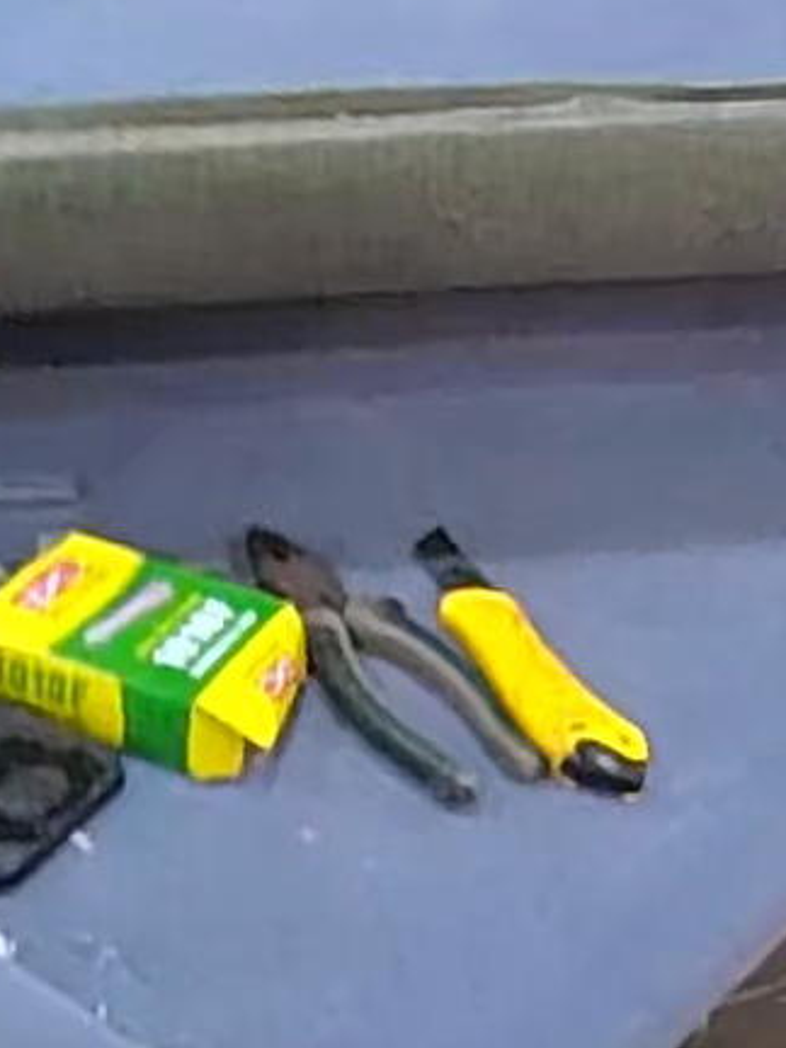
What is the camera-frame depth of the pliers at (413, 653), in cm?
75.8
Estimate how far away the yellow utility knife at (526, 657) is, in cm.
76.4
